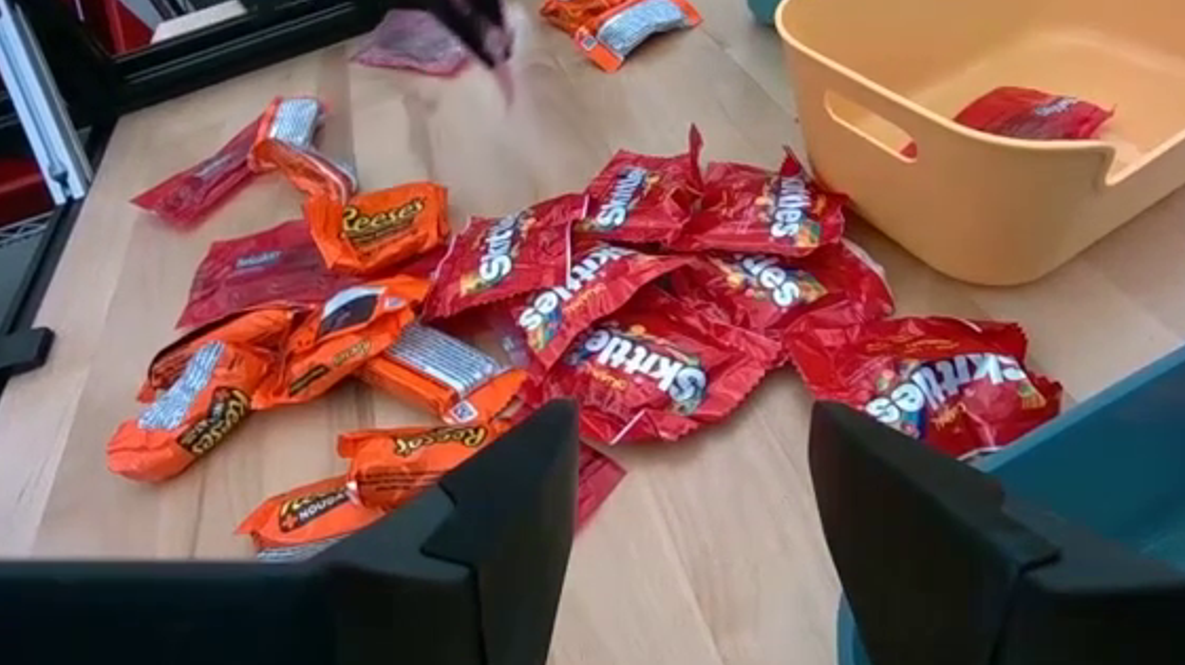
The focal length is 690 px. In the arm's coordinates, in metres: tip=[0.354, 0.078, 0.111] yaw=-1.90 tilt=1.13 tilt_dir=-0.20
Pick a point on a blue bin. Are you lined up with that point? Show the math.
Blue bin: pixel (1162, 465)
Spot straight below the gripper: (776, 649)
Offset right in the picture ≈ 0.103 m
Offset up in the picture ≈ 0.027 m
Picture right, in the arm's axes = (cos(yaw), sin(yaw)) = (cos(-1.90), sin(-1.90)) = (-0.323, -0.946)
Picture up, in the arm's axes = (-sin(yaw), cos(yaw)) = (0.946, -0.323)
Move = offset right * picture right + offset up * picture up = 0.103 * (-0.323, -0.946) + 0.027 * (0.946, -0.323) = (-0.008, -0.106) m
Goal = tip + move = (0.354, 0.078) + (-0.008, -0.106) = (0.346, -0.028) m
Distance to move = sqrt((-0.008)^2 + (-0.106)^2) = 0.106 m
Lined up (within 0.02 m)? 0.106 >= 0.02, so no
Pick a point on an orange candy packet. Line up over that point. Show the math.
Orange candy packet: pixel (372, 231)
Spot straight below the gripper: (776, 649)
Offset right in the picture ≈ -0.168 m
Offset up in the picture ≈ 0.195 m
Picture right, in the arm's axes = (cos(yaw), sin(yaw)) = (cos(-1.90), sin(-1.90)) = (-0.323, -0.946)
Picture up, in the arm's axes = (-sin(yaw), cos(yaw)) = (0.946, -0.323)
Move = offset right * picture right + offset up * picture up = -0.168 * (-0.323, -0.946) + 0.195 * (0.946, -0.323) = (0.239, 0.096) m
Goal = tip + move = (0.354, 0.078) + (0.239, 0.096) = (0.593, 0.174) m
Distance to move = sqrt(0.239^2 + 0.096^2) = 0.258 m
Lined up already (within 0.02 m)? 0.258 >= 0.02, so no
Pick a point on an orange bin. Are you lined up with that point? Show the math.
Orange bin: pixel (1101, 11)
Spot straight below the gripper: (776, 649)
Offset right in the picture ≈ 0.201 m
Offset up in the picture ≈ 0.280 m
Picture right, in the arm's axes = (cos(yaw), sin(yaw)) = (cos(-1.90), sin(-1.90)) = (-0.323, -0.946)
Picture up, in the arm's axes = (-sin(yaw), cos(yaw)) = (0.946, -0.323)
Move = offset right * picture right + offset up * picture up = 0.201 * (-0.323, -0.946) + 0.280 * (0.946, -0.323) = (0.200, -0.281) m
Goal = tip + move = (0.354, 0.078) + (0.200, -0.281) = (0.554, -0.203) m
Distance to move = sqrt(0.200^2 + (-0.281)^2) = 0.345 m
Lined up (within 0.02 m)? 0.345 >= 0.02, so no
